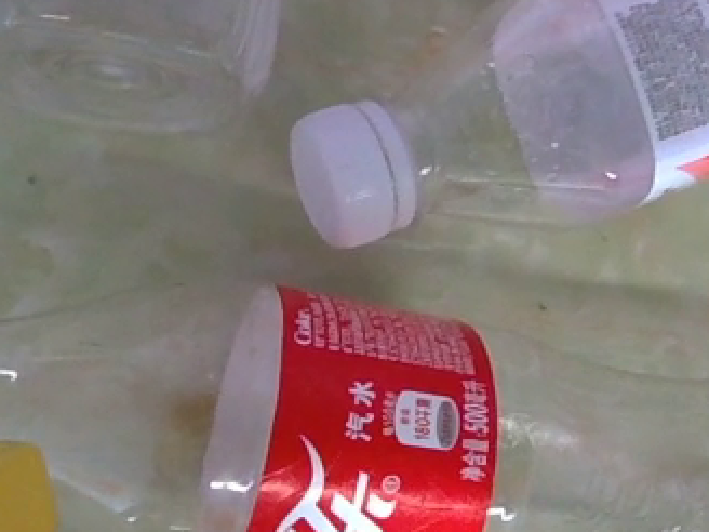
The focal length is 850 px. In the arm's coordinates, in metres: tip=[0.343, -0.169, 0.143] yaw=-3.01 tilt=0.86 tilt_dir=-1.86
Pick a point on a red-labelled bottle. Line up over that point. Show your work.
Red-labelled bottle: pixel (353, 485)
Spot straight below the gripper: (312, 415)
Offset right in the image ≈ 0.008 m
Offset up in the image ≈ -0.012 m
Image right, in the arm's axes = (cos(yaw), sin(yaw)) = (cos(-3.01), sin(-3.01)) = (-0.991, -0.131)
Image up, in the arm's axes = (-sin(yaw), cos(yaw)) = (0.131, -0.991)
Move = offset right × image right + offset up × image up = 0.008 × (-0.991, -0.131) + (-0.012) × (0.131, -0.991) = (-0.009, 0.011) m
New position = tip + move = (0.343, -0.169) + (-0.009, 0.011) = (0.334, -0.158) m
Length of the move = √((-0.009)² + 0.011²) = 0.014 m
Lined up already (within 0.02 m)? 0.014 < 0.02, so yes
